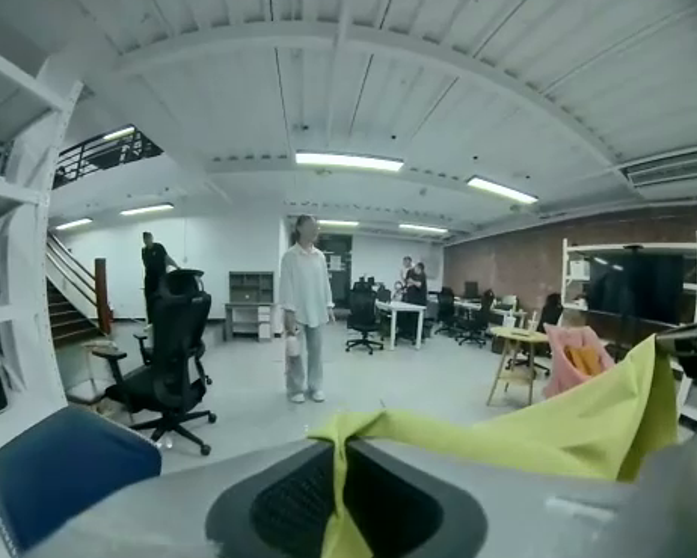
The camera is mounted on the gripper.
distance camera the person at <305, 306>
[metres] 1.76 m
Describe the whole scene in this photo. A wide-angle view shows a large indoor workspace with a white ceiling, long bright lights, desks and black office chairs. Someone in light clothes stands near the middle, with other people further back and a staircase on the left. In the foreground, a yellow-green cloth is draped by a grey surface with a dark opening.
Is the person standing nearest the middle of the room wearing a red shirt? No, that person is wearing a white or very pale shirt.
What distance is the surface at <214, 284> from the camera at, in metres? 3.80 m
What's the distance to the surface at <341, 151> from the camera position, in metres? 2.82 m
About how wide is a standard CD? A standard CD is about 12 centimetres across.
